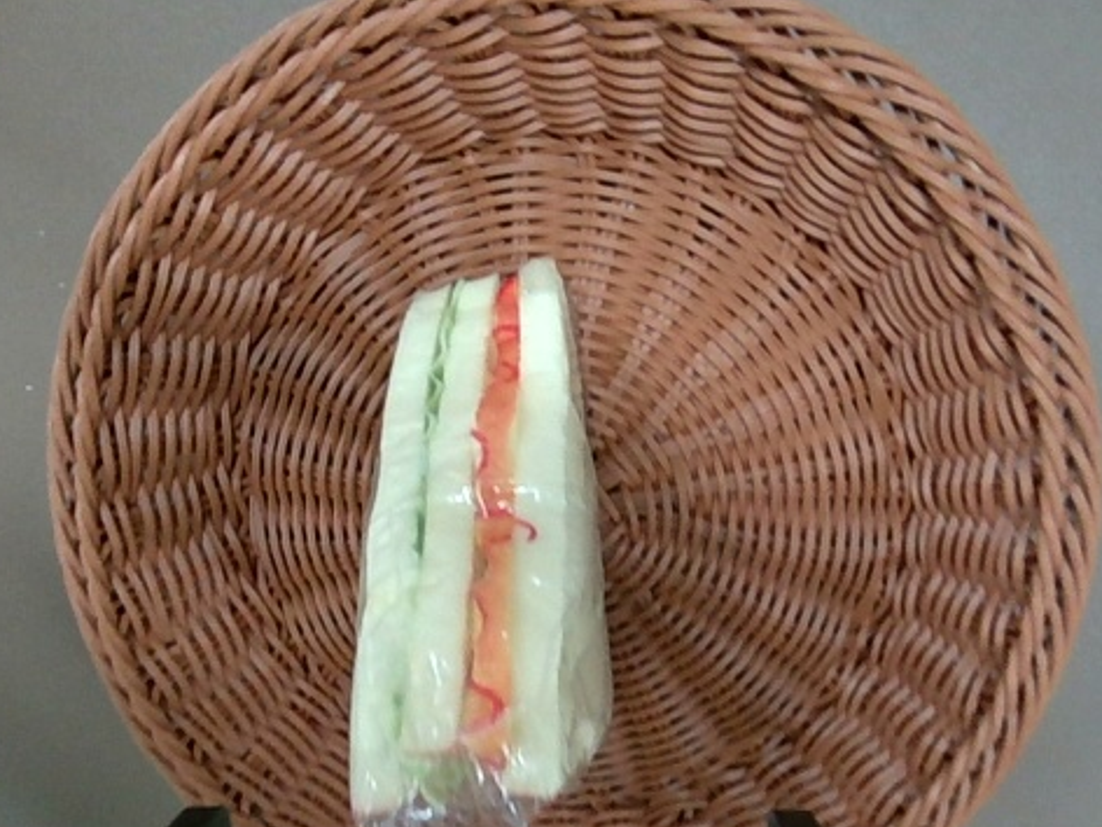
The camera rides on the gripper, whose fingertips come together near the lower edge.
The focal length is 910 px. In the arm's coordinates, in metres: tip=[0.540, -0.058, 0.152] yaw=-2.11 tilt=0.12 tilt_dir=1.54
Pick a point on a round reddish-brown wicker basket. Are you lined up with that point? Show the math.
Round reddish-brown wicker basket: at (844, 428)
Spot straight below the gripper: (530, 749)
Error right in the image ≈ 0.082 m
Error up in the image ≈ 0.056 m
Image right, in the arm's axes = (cos(yaw), sin(yaw)) = (cos(-2.11), sin(-2.11)) = (-0.513, -0.858)
Image up, in the arm's axes = (-sin(yaw), cos(yaw)) = (0.858, -0.513)
Move = error right × image right + error up × image up = 0.082 × (-0.513, -0.858) + 0.056 × (0.858, -0.513) = (0.006, -0.099) m
New position = tip + move = (0.540, -0.058) + (0.006, -0.099) = (0.546, -0.157) m
Length of the move = √(0.006² + (-0.099)²) = 0.099 m
Lined up (within 0.02 m)? 0.099 ≥ 0.02, so no
